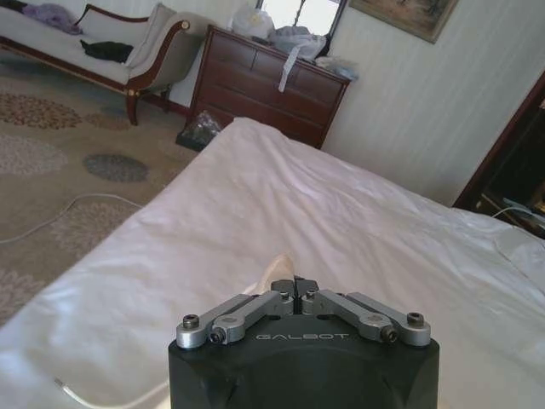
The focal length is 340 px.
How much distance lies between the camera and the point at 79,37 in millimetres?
2769

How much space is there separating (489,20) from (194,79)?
2.61m

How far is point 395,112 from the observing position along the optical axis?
10.364 ft

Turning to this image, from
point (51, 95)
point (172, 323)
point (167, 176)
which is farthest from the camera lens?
point (51, 95)

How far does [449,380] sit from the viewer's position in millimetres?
504

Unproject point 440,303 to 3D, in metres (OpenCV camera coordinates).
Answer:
(0.345, 0.197, 0.692)

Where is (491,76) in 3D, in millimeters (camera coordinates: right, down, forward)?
(1931, -1178, 2954)

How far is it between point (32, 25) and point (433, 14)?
3.16 metres

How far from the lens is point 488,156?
3177 millimetres

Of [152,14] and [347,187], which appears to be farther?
[152,14]

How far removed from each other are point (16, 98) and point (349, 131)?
269.6 cm

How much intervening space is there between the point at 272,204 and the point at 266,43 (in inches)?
90.14

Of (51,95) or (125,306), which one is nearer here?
(125,306)

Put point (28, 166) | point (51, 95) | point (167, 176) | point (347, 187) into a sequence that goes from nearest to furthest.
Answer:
point (347, 187) < point (28, 166) < point (167, 176) < point (51, 95)

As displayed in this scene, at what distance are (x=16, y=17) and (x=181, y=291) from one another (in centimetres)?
316.3

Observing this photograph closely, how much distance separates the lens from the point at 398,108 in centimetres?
313.8

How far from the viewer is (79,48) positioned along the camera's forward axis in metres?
2.49

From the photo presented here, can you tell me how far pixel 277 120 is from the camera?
2.80m

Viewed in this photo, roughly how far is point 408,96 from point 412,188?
36.39 inches

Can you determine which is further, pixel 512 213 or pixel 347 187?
pixel 512 213

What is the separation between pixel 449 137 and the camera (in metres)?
3.21

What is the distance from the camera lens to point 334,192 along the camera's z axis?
103.6 centimetres

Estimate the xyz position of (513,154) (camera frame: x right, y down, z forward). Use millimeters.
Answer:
(2185, -495, 3035)
